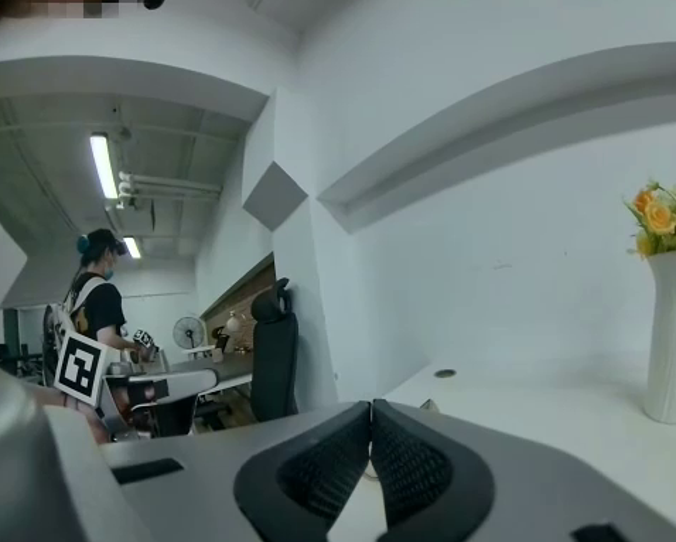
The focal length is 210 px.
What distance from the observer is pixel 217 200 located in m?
2.954

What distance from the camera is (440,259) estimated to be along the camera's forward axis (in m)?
0.653

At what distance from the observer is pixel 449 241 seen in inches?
24.85

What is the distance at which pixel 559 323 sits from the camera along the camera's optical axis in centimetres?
36.6

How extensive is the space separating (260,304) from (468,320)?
0.854 meters

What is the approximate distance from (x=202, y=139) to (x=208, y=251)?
1.742 metres

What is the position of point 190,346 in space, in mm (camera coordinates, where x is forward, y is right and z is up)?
(4233, -3352, -1559)

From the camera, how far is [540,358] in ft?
1.285

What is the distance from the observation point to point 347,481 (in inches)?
2.74

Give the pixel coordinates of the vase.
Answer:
(672,329)

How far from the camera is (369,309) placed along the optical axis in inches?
34.90

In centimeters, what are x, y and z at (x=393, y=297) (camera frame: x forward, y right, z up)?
(79.2, 21.3, -10.2)

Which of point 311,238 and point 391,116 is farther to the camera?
point 311,238

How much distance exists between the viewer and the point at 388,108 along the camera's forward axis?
24.90 inches

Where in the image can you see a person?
(95, 310)

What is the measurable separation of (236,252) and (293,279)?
4.225 feet

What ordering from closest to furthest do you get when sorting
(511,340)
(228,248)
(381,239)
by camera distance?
1. (511,340)
2. (381,239)
3. (228,248)

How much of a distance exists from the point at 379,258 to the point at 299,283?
37.2 cm

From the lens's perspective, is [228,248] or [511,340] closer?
[511,340]
